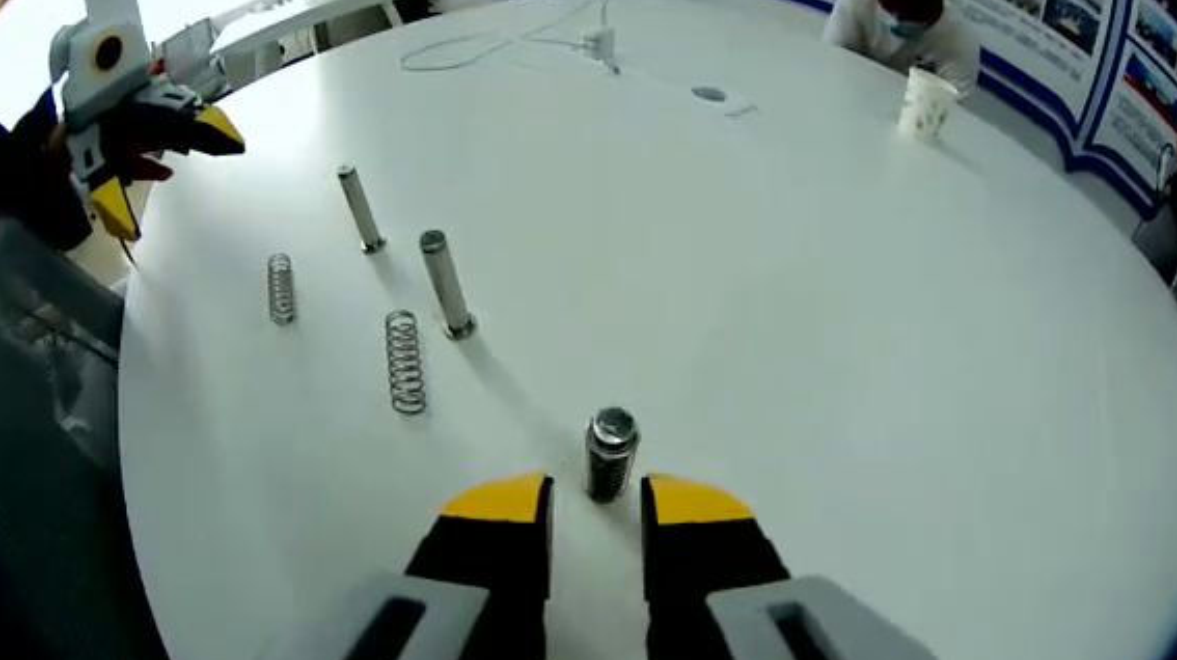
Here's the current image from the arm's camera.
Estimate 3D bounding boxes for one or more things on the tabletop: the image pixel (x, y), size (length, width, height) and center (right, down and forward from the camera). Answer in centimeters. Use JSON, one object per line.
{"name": "metal cylinder", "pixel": [613, 434], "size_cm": [1.3, 1.2, 6.0], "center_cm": [0.6, 4.6, 14.0]}
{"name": "metal cylinder", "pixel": [459, 322], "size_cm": [1.3, 1.0, 5.8], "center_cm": [-6.2, -1.6, 18.8]}

